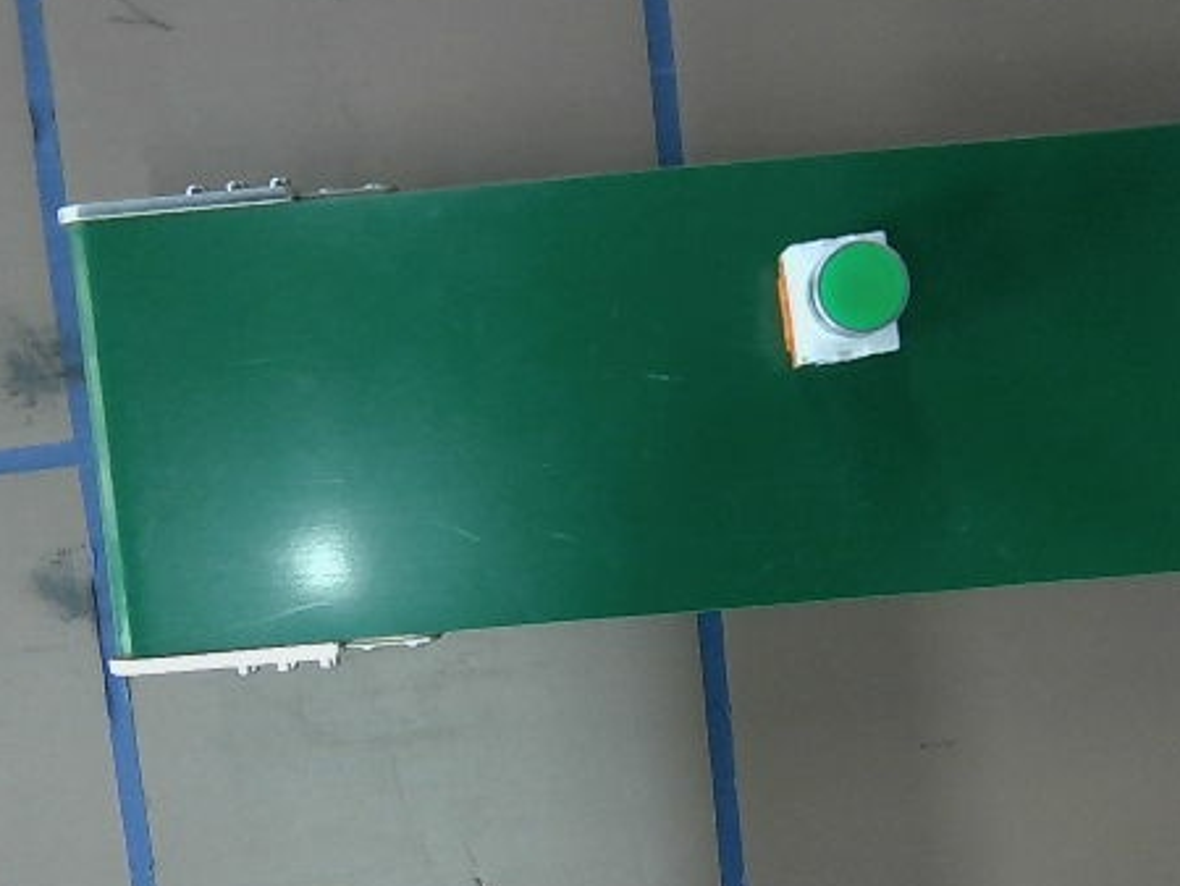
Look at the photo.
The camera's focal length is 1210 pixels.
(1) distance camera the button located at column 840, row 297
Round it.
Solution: I'd estimate 37 centimetres.
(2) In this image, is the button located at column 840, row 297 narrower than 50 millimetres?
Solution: yep
